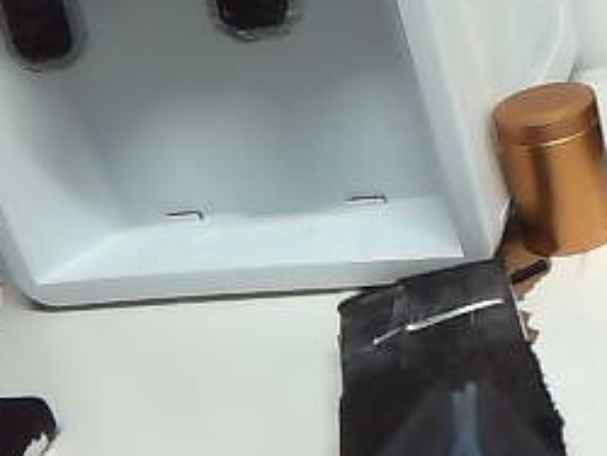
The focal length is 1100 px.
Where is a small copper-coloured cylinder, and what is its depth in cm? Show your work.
Position in the image: (545, 122)
Opposite edges: (538, 85), (571, 249)
Size in pixels = √((571 − 538)² + (249 − 85)²) = 167 px
Real size ≈ 7.3 cm
Depth = focal length × real size / size in pixels = 1100 × 7.3 / 167 = 48.1 cm
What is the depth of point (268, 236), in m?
0.525
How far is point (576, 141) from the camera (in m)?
0.459
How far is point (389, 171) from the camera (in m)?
0.513
